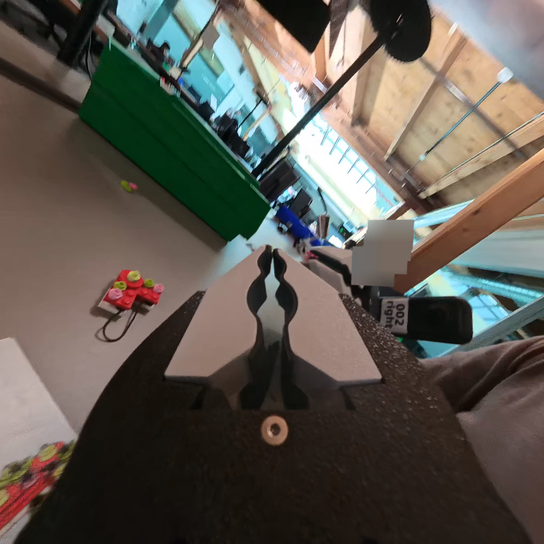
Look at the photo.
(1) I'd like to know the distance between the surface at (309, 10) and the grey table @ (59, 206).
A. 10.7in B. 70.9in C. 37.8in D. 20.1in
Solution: D
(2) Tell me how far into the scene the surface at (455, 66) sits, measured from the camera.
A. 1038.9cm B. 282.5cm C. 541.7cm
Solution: B
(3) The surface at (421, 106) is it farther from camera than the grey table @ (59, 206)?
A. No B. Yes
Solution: B
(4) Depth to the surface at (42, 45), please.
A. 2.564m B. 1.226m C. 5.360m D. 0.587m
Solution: A
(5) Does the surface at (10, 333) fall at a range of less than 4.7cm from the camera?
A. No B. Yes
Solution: A
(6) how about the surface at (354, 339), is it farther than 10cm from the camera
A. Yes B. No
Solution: B
